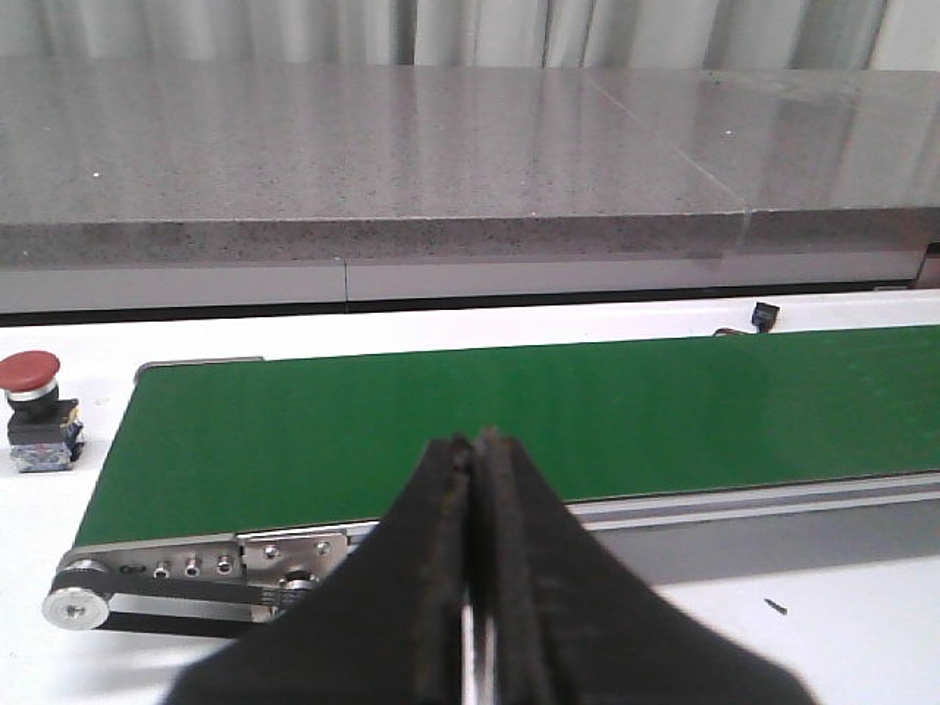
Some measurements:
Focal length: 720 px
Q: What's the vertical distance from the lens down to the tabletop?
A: It's 339 millimeters up.
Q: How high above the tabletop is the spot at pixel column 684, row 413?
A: It's 69 millimeters up.
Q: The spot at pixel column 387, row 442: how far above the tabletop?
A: It's 67 millimeters up.
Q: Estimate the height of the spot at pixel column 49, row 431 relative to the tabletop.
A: It's 33 millimeters up.
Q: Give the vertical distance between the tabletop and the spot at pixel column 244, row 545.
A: It's 64 millimeters up.
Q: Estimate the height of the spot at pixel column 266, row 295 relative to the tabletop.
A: It's 17 millimeters up.
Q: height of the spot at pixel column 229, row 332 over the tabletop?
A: It's 0 millimeters up.
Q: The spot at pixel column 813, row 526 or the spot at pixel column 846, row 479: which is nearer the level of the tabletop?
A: It's the spot at pixel column 813, row 526.
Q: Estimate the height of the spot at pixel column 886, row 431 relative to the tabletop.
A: Its height is 71 millimeters.
